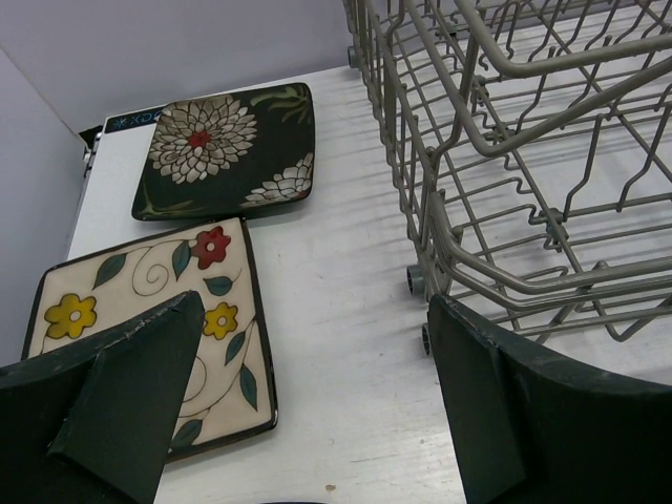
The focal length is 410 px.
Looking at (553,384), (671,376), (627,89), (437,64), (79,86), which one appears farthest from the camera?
(79,86)

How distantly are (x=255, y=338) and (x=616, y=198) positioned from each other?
0.338 metres

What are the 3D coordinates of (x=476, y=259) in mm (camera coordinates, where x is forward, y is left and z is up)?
(184, -66, -2)

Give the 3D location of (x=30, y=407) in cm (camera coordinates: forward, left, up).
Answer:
(6.6, 4.8, -2.4)

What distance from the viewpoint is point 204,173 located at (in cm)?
46.3

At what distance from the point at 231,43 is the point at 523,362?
54.5cm

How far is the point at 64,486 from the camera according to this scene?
0.252 feet

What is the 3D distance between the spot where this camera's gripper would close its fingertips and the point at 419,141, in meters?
0.127

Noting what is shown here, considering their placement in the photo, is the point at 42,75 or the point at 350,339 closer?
the point at 350,339

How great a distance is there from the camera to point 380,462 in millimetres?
285

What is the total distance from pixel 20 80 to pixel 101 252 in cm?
26.5

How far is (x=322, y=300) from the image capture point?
361mm

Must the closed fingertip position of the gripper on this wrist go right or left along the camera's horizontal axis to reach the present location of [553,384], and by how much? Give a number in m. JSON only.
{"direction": "right", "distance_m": 0.042}

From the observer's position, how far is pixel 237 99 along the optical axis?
0.513m

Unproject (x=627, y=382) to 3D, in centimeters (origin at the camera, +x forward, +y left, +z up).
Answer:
(6.8, -5.0, -2.1)

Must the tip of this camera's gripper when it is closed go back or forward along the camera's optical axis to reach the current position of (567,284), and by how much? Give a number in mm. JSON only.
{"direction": "forward", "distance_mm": 23}

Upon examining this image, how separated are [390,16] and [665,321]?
16.95 inches

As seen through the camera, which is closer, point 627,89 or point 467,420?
point 467,420

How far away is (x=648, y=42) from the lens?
0.431 feet

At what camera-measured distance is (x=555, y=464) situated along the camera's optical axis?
0.218ft

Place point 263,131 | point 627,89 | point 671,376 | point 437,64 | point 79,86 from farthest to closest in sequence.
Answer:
point 79,86, point 263,131, point 671,376, point 437,64, point 627,89

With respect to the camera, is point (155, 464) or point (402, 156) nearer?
point (155, 464)

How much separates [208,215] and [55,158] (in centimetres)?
26.4

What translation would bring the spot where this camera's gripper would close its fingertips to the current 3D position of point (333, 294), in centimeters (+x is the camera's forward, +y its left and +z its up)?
(21.4, -1.0, -1.7)

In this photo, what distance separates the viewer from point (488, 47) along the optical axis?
13.8cm

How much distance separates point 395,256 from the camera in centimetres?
37.5
